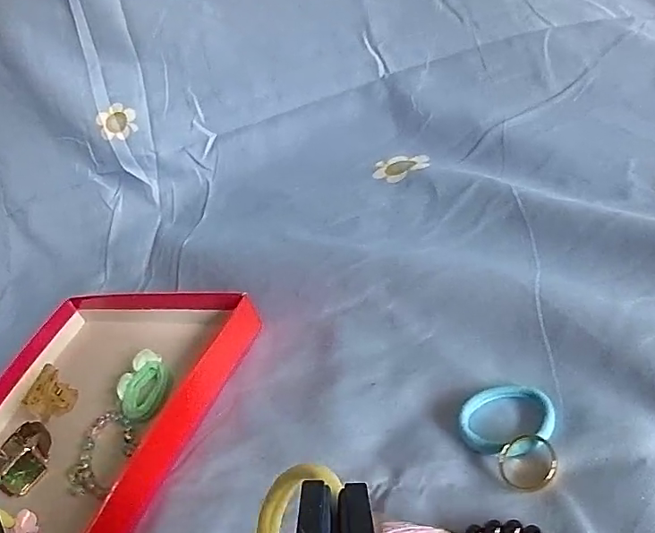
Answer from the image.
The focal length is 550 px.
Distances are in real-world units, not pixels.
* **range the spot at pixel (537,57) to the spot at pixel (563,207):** 187 millimeters
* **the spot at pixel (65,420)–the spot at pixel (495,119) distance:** 396 millimeters
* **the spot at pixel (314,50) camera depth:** 511 millimeters
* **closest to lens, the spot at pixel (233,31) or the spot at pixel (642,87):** the spot at pixel (642,87)
